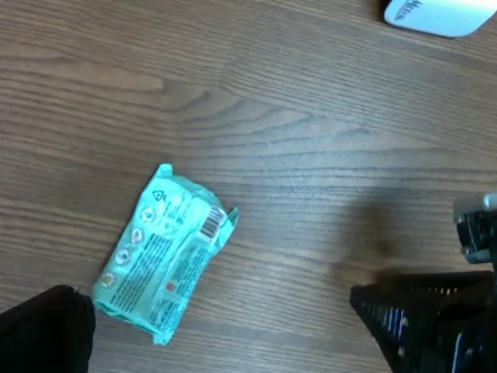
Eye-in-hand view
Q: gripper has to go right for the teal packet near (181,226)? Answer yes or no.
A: No.
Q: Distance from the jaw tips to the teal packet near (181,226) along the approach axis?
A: Approx. 20.7cm.
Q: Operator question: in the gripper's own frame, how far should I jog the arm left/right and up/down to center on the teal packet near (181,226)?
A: 8.1cm left, 11.8cm down.
